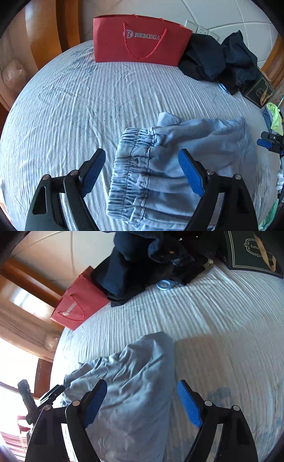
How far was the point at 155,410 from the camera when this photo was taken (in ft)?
0.417

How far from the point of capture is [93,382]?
0.209 m

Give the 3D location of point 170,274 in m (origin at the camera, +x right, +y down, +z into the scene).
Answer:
(0.062, -0.163, 0.184)

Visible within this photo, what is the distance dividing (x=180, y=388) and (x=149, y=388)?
0.136 feet

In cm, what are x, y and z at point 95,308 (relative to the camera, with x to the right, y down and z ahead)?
(-17.2, -16.1, 36.2)

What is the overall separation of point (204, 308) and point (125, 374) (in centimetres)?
18.0

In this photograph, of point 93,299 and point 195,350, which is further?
point 93,299

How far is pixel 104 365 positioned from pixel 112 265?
0.232m

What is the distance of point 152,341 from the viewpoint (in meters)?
0.154

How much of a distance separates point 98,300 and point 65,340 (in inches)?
13.50

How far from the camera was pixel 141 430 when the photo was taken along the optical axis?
0.399 ft

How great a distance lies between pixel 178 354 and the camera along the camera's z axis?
0.543 ft

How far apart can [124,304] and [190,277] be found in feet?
0.633

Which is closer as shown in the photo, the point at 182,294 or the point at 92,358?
the point at 182,294

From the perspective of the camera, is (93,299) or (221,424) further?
(93,299)

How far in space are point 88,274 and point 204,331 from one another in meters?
0.360

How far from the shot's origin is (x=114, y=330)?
0.272 metres

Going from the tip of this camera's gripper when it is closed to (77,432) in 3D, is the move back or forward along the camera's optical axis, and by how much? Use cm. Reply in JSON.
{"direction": "back", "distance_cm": 8.5}

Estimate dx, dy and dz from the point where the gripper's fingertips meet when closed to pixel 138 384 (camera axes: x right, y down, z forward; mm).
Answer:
(-5, 9, 17)

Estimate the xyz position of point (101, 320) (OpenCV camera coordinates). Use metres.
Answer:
(-0.130, -0.102, 0.330)

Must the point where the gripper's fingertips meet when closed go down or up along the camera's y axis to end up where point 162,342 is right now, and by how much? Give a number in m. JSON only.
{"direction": "up", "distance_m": 0.049}

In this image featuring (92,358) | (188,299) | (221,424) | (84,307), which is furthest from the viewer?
(84,307)

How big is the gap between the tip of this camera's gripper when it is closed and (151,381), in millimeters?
14

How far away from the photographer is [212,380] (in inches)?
4.94

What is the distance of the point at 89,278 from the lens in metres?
0.257

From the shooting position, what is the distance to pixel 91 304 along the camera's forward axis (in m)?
0.340

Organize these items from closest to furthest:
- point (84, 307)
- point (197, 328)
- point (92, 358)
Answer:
point (197, 328)
point (92, 358)
point (84, 307)
